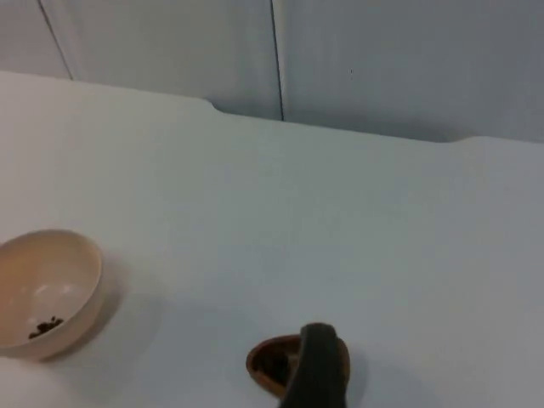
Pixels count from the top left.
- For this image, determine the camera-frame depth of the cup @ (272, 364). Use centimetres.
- about 48.3 cm
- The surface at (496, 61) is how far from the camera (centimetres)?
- about 62.3 cm
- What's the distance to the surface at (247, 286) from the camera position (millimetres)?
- about 568 mm
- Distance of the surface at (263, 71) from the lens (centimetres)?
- about 75.6 cm
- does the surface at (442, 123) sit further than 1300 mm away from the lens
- no
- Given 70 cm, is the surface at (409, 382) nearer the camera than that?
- yes
